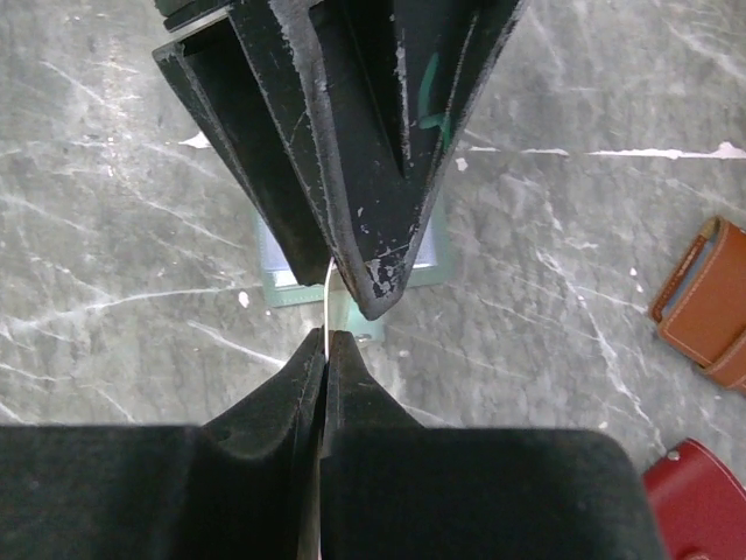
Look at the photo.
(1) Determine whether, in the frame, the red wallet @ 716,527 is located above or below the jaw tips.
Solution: In the frame, the red wallet @ 716,527 is below the jaw tips.
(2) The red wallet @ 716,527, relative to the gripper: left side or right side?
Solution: Hmm, right.
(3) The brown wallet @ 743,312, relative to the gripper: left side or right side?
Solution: Hmm, right.
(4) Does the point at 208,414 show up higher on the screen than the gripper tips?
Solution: No.
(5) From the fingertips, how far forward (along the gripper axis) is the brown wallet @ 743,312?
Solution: 88 mm in the pointing direction.
